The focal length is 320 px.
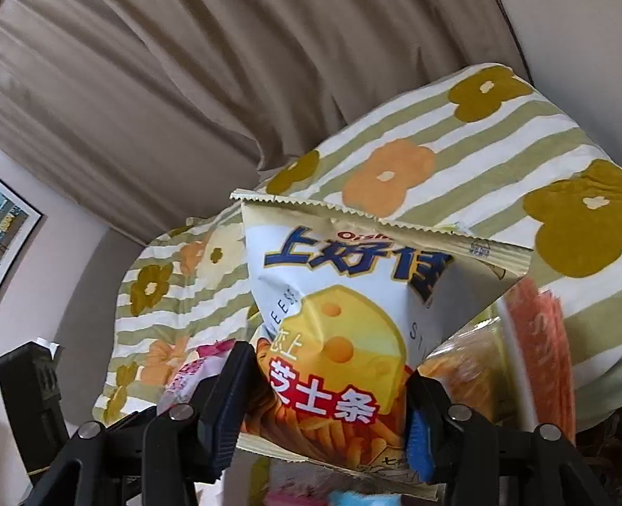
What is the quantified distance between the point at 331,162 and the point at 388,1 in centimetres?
65.7

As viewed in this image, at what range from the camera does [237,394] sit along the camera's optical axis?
8.6 centimetres

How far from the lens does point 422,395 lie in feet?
0.264

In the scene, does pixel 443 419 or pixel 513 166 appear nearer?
pixel 443 419

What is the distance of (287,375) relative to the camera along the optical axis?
84mm

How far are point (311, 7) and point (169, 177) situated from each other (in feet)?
3.585

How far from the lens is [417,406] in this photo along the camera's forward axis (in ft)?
0.255

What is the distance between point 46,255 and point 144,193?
2.208 feet

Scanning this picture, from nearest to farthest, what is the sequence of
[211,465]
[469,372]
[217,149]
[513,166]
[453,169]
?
1. [211,465]
2. [469,372]
3. [513,166]
4. [453,169]
5. [217,149]

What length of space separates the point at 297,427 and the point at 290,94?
1.279 meters

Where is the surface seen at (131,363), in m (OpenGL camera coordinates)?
(-0.736, -0.439, -1.105)

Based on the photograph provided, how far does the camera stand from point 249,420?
94mm

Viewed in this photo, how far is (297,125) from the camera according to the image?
1262mm

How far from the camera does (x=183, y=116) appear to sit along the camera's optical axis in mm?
1253

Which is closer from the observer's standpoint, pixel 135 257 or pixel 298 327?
pixel 298 327

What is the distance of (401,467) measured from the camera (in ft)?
0.265

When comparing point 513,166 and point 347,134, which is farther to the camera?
point 347,134

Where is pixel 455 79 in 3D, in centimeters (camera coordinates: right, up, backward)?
(48.0, 59.3, -88.6)

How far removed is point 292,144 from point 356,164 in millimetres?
464

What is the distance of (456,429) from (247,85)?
1322 mm

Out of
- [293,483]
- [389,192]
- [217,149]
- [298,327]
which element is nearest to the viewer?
[298,327]

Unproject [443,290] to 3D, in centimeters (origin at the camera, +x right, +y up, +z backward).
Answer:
(4.0, -1.1, -9.0)

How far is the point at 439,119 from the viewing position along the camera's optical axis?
2.737 ft
